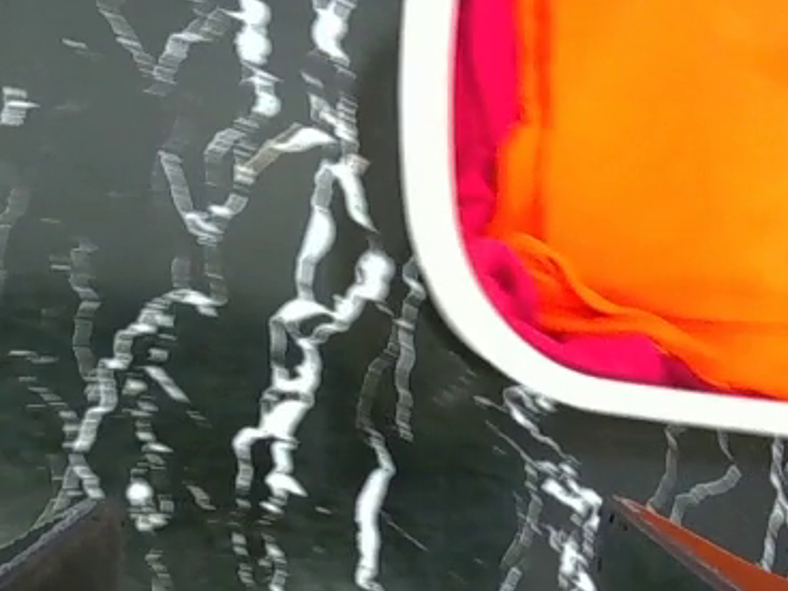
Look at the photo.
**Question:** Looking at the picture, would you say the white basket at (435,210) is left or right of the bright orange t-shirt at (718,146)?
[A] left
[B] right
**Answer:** A

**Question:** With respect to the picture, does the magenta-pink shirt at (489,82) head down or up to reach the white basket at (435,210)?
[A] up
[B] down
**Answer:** B

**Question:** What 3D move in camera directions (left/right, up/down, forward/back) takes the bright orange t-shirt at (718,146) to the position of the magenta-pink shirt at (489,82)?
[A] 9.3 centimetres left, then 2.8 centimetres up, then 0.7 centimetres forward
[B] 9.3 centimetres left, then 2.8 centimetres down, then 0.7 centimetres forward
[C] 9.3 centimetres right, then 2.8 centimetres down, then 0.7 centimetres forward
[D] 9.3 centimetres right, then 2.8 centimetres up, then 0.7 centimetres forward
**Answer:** A

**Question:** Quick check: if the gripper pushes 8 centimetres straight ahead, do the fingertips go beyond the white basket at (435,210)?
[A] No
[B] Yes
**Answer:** A

